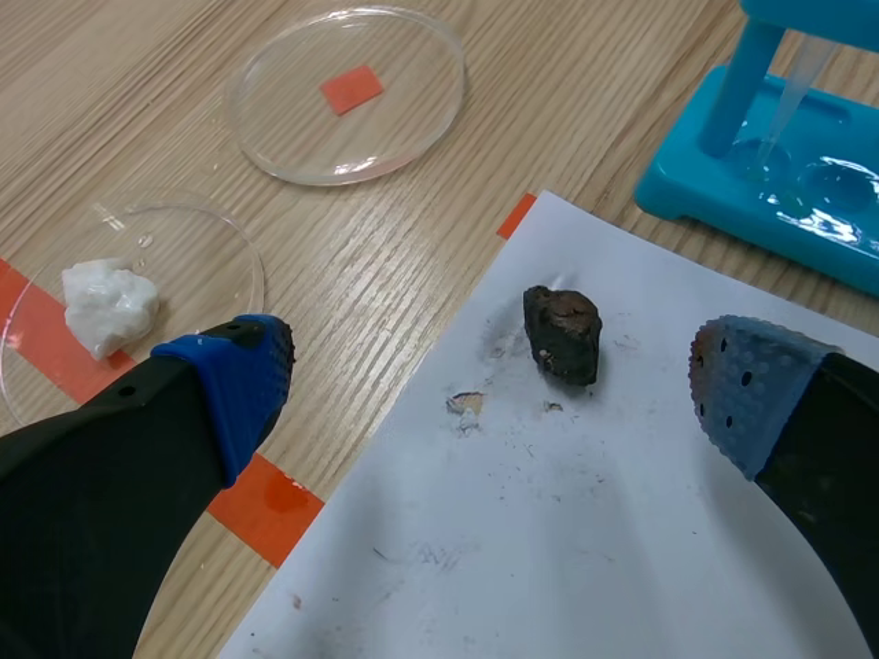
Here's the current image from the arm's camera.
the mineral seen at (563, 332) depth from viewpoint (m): 0.133
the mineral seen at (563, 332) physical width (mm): 19
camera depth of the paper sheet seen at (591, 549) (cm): 13.0
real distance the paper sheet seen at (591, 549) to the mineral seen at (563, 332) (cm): 5.3
